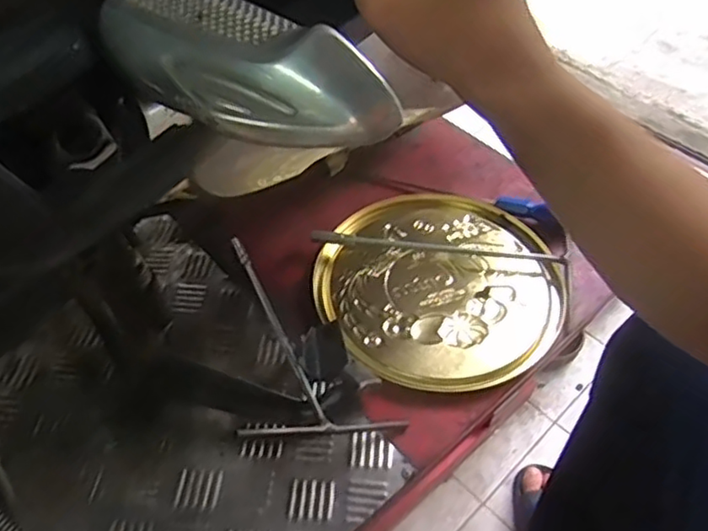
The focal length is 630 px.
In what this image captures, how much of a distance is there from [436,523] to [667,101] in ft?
4.45

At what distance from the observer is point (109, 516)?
510 millimetres

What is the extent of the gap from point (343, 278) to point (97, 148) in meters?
0.41

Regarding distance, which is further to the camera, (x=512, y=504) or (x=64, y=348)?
(x=512, y=504)

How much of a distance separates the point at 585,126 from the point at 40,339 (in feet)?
1.80

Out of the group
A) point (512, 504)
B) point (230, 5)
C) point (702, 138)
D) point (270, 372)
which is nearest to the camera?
point (230, 5)

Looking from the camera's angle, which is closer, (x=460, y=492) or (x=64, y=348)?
(x=64, y=348)

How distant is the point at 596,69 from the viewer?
1776 mm

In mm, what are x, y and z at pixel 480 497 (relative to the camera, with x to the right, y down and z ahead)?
(197, 363, 979)

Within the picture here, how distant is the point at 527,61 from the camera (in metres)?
0.25

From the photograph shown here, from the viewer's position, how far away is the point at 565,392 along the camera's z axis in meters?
1.08

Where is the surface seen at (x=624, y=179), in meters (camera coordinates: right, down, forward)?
(0.126, -0.040, 0.292)

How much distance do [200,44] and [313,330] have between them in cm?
43.3

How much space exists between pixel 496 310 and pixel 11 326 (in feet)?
1.49

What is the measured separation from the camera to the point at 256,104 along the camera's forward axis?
184 millimetres

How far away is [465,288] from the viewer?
2.180ft

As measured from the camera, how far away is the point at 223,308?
651mm

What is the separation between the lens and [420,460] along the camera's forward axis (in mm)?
553

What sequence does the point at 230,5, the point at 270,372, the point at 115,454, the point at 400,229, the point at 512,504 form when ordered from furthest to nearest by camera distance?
the point at 512,504 > the point at 400,229 > the point at 270,372 > the point at 115,454 > the point at 230,5

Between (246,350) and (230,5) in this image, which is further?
(246,350)

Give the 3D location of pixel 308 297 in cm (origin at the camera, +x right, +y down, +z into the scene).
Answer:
(-4.8, 3.3, 65.3)

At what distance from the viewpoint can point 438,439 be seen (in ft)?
1.84

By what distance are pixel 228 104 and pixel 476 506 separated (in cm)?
91.2
